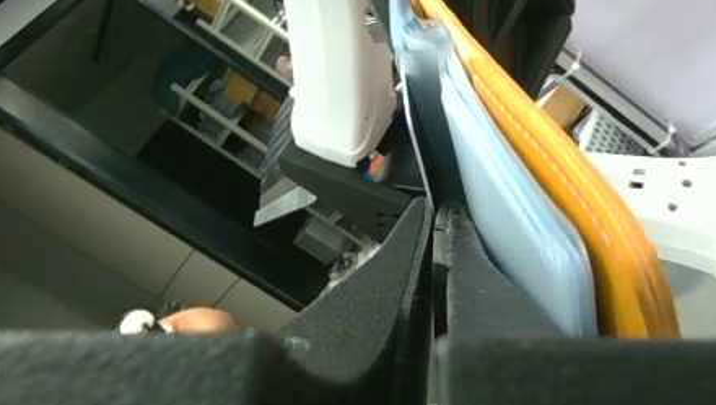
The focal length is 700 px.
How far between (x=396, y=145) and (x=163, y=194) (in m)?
3.868

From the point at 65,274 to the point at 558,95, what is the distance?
13.555ft

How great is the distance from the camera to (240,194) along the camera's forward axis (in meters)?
4.697

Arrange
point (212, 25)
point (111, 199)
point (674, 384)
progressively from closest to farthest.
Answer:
1. point (674, 384)
2. point (111, 199)
3. point (212, 25)

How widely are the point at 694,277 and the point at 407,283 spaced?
61.8 cm

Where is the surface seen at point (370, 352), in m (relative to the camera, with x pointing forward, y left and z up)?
(0.074, -0.002, -0.015)

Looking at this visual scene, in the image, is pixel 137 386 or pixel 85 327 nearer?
pixel 137 386

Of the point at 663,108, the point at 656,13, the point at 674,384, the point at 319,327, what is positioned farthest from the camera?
the point at 663,108

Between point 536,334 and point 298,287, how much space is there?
14.188 ft

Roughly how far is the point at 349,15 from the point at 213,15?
427.4cm

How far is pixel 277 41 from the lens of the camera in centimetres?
442.9

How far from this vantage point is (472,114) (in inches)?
4.45

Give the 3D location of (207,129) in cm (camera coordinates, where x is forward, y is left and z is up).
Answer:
(479.6, 96.7, 49.5)

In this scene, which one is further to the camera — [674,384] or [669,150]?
[669,150]

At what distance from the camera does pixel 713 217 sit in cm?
37.5

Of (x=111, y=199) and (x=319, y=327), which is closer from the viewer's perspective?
(x=319, y=327)

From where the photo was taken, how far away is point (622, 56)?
2.339 feet

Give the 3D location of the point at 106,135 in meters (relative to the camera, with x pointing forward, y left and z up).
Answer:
(4.359, 1.449, 0.407)

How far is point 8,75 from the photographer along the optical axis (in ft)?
13.816

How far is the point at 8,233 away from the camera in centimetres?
445.0

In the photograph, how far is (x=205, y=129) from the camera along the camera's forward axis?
188.53 inches

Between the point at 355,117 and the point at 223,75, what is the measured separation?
176.21 inches

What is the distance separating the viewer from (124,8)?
4847mm
